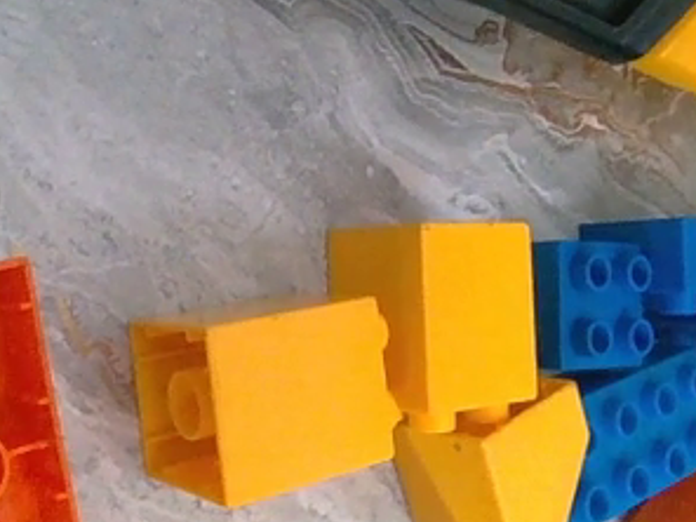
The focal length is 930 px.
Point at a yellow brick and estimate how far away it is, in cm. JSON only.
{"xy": [264, 403], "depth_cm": 16.3}
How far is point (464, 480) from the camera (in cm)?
19.7
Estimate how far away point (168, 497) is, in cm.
18.7
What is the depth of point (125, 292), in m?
0.185
